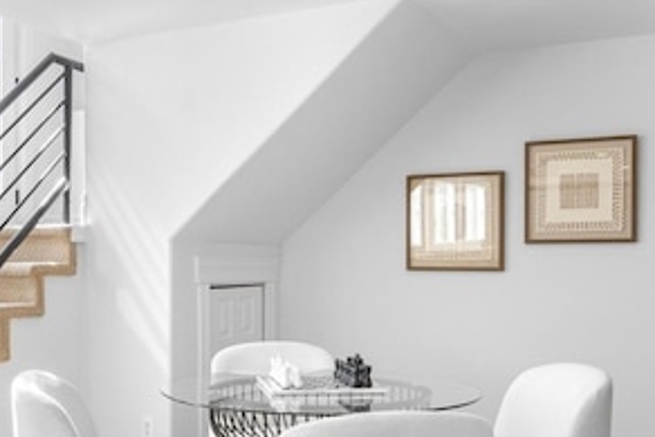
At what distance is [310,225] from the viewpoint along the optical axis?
5.15 m

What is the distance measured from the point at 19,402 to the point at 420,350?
8.91ft

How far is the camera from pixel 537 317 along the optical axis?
4.63m

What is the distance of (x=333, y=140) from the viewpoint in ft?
14.7

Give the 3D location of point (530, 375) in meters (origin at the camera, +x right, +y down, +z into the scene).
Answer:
(0.74, 0.58, 3.32)

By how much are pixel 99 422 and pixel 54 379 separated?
166 cm

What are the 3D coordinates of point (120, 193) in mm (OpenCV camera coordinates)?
(-1028, -121, 4366)

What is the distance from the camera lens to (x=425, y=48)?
4.29m

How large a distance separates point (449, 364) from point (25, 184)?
3089mm

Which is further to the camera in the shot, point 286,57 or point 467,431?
point 286,57

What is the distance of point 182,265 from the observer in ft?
14.1

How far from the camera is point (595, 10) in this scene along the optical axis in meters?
4.04

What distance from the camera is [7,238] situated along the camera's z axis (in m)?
4.72

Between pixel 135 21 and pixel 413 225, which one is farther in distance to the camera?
pixel 413 225

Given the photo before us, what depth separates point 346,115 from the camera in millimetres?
4340

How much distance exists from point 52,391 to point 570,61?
10.2 feet

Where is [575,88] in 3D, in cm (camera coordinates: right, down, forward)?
(122, -64, 461)

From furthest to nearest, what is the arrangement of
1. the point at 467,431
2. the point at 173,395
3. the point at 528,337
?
the point at 528,337
the point at 173,395
the point at 467,431

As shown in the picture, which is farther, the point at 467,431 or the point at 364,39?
the point at 364,39

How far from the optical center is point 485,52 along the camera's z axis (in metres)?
4.75

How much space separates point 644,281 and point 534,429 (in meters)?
1.53

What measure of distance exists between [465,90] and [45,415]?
304cm

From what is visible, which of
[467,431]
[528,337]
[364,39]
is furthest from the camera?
[528,337]
